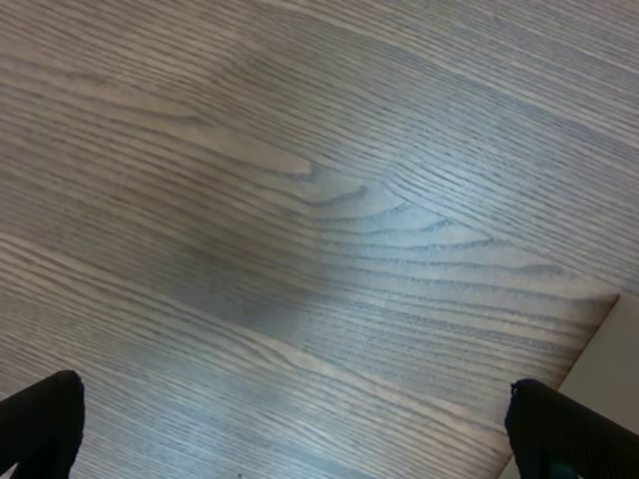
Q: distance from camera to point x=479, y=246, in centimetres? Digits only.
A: 30.1
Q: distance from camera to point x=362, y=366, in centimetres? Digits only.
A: 30.7
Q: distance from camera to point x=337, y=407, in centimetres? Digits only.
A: 31.0
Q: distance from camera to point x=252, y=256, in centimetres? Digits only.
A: 29.6
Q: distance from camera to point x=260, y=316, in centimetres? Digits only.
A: 30.1
